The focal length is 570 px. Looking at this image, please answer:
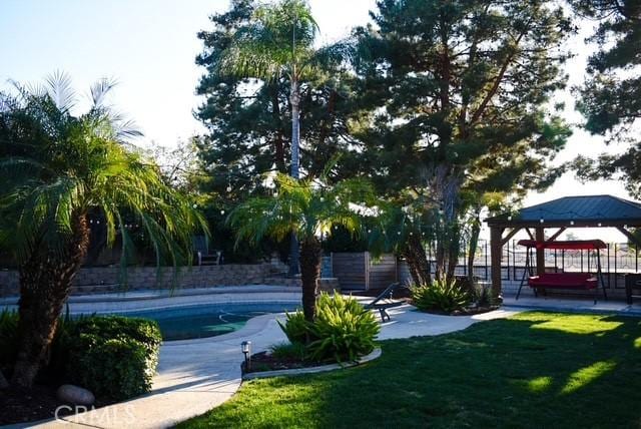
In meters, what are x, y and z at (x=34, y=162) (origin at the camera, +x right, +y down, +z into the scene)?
(-2.93, -0.53, 5.80)

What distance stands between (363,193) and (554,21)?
42.6 ft

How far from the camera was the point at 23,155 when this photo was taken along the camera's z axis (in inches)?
239

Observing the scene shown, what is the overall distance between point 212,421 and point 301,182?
13.5 feet

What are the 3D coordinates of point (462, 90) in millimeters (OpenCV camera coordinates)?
(4473, -3904, 17906)

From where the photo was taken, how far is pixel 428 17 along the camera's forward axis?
18047 millimetres

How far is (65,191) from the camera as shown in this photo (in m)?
5.25

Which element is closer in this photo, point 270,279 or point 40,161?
point 40,161

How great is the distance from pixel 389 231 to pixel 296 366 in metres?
8.19

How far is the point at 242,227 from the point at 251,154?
16.8 meters

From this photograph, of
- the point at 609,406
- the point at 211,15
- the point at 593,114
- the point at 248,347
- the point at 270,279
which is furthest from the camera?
the point at 211,15

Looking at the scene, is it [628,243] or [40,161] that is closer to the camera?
[40,161]

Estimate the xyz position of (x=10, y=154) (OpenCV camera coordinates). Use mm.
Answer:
(-3325, -639, 6086)

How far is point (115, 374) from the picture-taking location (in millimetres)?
6129

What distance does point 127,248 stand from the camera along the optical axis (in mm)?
5773

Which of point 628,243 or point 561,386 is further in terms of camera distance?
point 628,243

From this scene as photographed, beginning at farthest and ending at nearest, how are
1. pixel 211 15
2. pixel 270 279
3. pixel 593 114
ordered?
1. pixel 211 15
2. pixel 270 279
3. pixel 593 114

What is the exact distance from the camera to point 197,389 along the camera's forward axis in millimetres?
6535

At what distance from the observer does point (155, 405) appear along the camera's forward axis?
590 cm

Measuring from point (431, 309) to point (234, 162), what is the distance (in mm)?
13330

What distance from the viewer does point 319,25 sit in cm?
1952

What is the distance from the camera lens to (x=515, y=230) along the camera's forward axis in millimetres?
17172

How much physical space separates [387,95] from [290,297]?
298 inches
